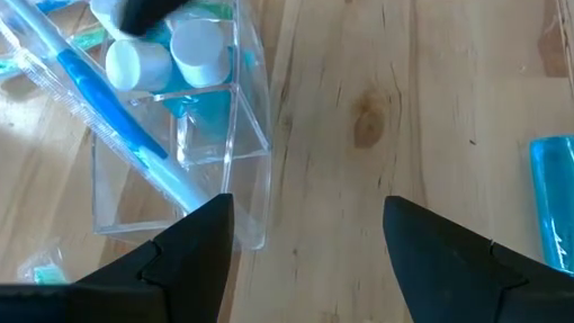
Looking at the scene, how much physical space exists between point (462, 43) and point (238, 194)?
17.2 centimetres

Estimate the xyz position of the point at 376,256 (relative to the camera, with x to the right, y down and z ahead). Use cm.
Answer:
(4.7, 5.0, 19.7)

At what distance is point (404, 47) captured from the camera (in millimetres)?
240

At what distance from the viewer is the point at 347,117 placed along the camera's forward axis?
23.0 cm

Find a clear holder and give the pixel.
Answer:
[184, 140]

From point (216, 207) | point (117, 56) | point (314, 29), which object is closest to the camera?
point (216, 207)

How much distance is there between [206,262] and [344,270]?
13.2 centimetres

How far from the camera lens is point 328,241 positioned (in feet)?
0.67

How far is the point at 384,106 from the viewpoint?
0.23m

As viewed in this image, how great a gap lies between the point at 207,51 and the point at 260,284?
0.12 meters

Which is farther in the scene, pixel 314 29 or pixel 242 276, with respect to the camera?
pixel 314 29

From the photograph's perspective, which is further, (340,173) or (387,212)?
(340,173)

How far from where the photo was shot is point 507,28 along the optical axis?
232 millimetres

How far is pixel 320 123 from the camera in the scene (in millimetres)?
232

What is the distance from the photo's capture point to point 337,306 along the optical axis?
19.0cm

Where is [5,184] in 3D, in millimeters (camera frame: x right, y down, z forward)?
(-202, 16, 253)

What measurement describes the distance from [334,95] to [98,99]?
0.14 meters

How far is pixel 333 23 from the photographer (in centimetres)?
25.7
